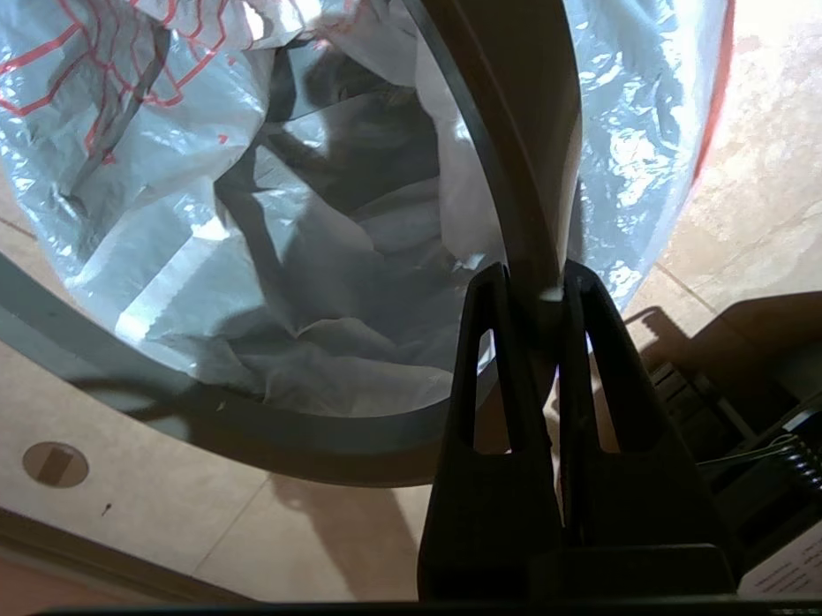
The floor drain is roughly 6.3cm across.
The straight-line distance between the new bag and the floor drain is 48.0cm.
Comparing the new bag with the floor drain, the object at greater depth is the floor drain.
